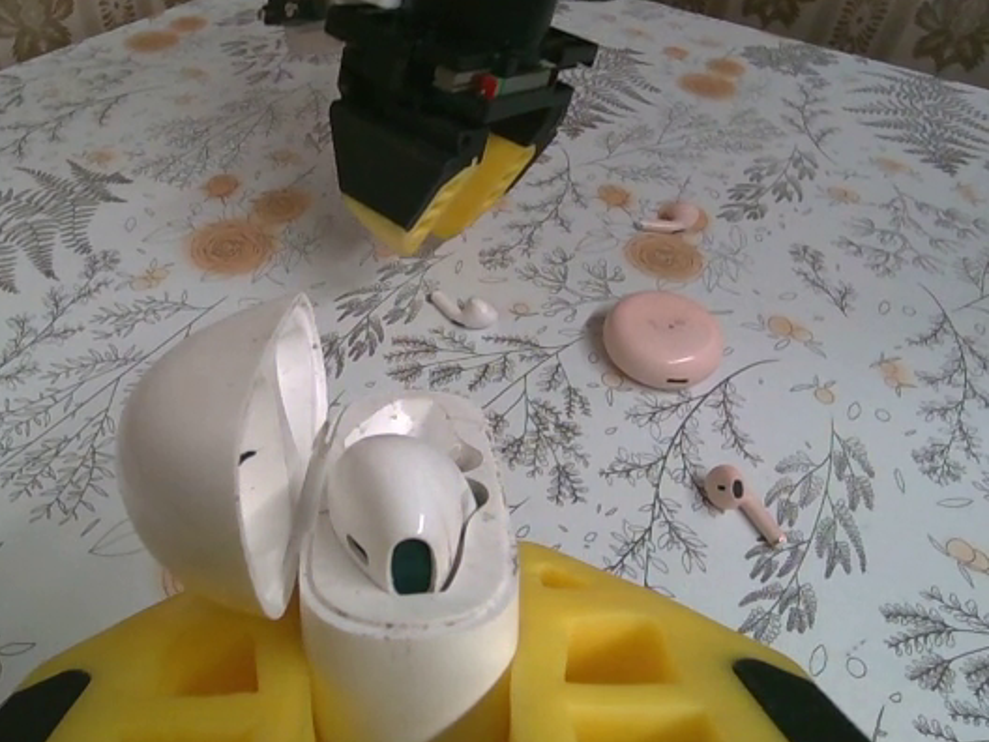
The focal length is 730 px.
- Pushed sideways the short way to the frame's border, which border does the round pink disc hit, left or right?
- Right
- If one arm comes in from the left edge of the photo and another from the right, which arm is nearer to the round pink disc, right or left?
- Right
